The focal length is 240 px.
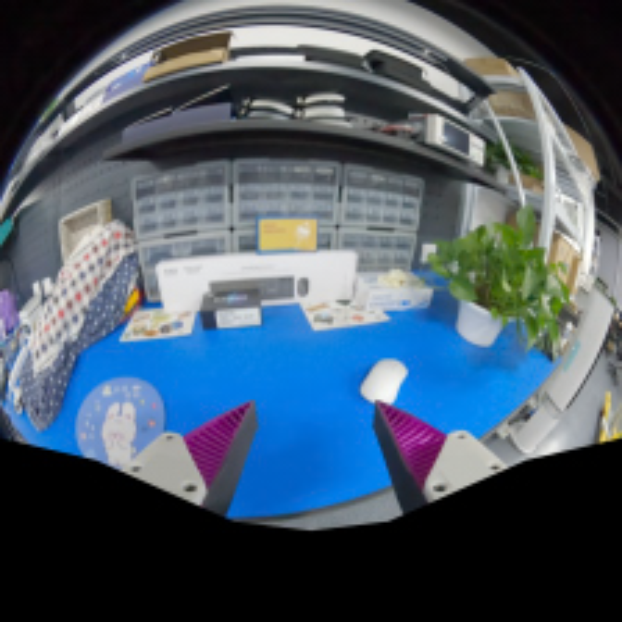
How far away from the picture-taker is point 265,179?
0.537 meters

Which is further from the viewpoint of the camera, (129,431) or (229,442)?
(129,431)

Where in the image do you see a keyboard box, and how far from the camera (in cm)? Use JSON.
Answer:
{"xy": [256, 279], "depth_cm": 59.9}

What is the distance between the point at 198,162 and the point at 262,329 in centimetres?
55.7

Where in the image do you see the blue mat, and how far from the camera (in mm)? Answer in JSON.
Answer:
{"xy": [292, 390], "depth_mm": 394}

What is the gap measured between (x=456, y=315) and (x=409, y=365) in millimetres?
330

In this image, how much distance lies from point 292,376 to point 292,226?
34.5cm

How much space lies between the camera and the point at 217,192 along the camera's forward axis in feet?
1.730

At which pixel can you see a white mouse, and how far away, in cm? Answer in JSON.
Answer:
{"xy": [384, 381], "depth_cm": 37.8}

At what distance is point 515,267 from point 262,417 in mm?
590

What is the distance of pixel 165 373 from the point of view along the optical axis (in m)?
0.394

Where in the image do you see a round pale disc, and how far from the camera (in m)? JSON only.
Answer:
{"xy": [123, 420], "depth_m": 0.275}

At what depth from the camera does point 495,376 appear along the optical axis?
16.29 inches

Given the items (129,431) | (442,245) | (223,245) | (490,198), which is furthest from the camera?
(490,198)

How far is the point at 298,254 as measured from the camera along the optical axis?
59.2cm

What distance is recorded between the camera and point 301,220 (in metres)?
0.554

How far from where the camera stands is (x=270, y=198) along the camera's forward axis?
569mm

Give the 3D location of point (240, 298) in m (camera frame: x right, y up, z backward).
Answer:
(-0.169, 0.028, -0.561)

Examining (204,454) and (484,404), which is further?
(484,404)

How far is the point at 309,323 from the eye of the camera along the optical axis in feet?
1.900

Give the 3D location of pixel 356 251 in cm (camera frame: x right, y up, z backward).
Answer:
(13.5, 17.6, -70.3)

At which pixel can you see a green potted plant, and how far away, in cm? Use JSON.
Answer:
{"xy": [509, 273], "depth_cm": 40.8}
